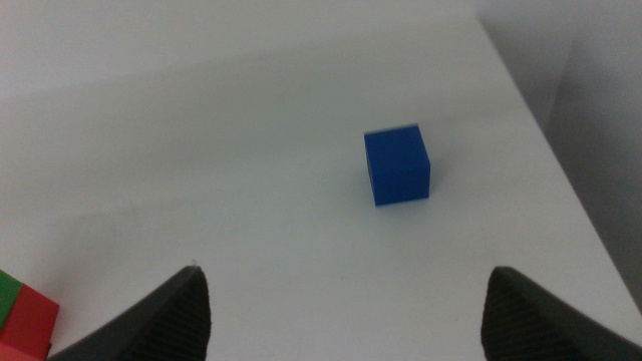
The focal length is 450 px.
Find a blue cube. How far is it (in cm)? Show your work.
Position in the image: (395, 149)
Edges: (392, 129), (405, 201)
Size in the image = sqrt((405 - 392)**2 + (201 - 129)**2) = 73 px
Real size ~ 6.6 cm
Distance from the camera = focal length * real size / size in the image = 450 * 6.6 / 73 = 40.7 cm
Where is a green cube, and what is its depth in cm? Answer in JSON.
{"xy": [10, 284], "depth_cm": 34.7}
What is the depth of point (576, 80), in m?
0.658
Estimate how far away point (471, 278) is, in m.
0.366
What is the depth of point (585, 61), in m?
0.629
